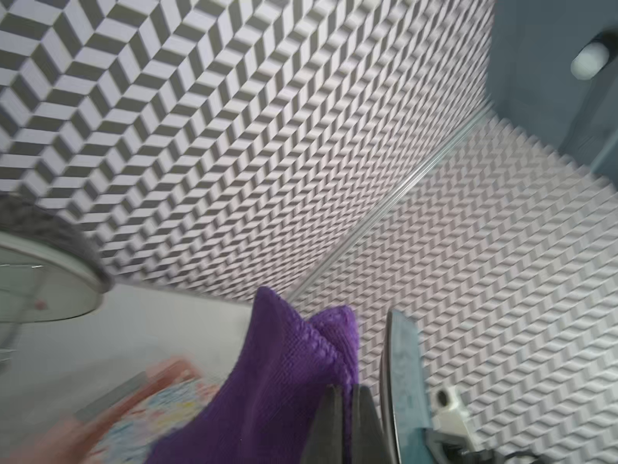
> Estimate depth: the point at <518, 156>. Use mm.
737mm
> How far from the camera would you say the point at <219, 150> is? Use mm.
463mm
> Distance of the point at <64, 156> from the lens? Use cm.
35.7cm
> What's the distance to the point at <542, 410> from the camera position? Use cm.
56.0cm
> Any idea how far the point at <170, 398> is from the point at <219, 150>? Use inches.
14.4in
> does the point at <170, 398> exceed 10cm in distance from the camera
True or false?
true
